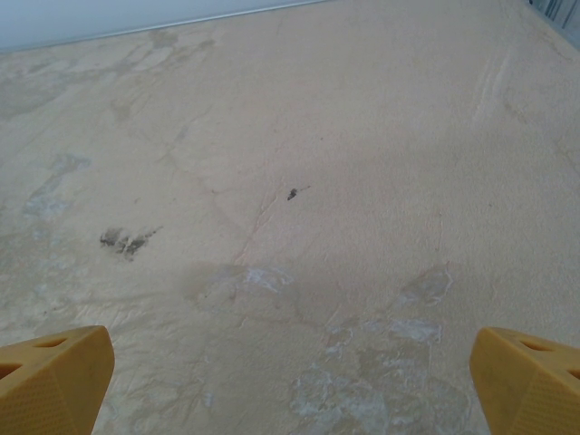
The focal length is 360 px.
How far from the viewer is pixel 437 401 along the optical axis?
135 mm

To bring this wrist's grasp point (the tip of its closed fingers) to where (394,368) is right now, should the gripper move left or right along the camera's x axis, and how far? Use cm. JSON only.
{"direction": "right", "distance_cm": 4.3}

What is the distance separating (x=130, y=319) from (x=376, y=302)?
0.117 m

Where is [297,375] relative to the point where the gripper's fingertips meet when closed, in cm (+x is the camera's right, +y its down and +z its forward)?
(0.3, 3.2, 5.3)

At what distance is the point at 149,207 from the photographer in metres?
0.214

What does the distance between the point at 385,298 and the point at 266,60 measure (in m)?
0.228

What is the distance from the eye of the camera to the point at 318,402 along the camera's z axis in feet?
0.460

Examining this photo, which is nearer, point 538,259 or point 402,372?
point 402,372

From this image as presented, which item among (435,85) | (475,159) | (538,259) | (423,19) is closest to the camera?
(538,259)

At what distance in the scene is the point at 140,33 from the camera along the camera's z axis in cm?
36.5

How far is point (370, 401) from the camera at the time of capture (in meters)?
0.138

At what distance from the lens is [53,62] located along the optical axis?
349 millimetres

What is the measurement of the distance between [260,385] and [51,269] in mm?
135

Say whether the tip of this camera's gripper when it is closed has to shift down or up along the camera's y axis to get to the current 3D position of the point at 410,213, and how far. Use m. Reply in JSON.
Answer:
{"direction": "up", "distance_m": 0.035}

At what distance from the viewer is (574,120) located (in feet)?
0.714

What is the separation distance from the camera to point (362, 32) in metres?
0.313

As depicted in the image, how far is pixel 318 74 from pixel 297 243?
0.157m

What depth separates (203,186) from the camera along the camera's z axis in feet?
0.723

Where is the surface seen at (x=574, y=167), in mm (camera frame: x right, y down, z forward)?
(158, -27, 196)

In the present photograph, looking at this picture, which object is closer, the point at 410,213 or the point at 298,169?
the point at 410,213

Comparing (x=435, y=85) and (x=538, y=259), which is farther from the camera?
(x=435, y=85)

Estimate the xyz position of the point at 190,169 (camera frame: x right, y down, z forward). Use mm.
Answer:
(-63, -29, 231)

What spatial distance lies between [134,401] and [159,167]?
142 mm

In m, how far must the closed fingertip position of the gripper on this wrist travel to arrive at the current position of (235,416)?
0.069

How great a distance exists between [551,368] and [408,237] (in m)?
0.113

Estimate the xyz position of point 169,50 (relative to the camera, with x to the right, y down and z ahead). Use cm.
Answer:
(-11.1, -15.5, 33.4)

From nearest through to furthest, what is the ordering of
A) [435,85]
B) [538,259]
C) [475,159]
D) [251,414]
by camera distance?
1. [251,414]
2. [538,259]
3. [475,159]
4. [435,85]
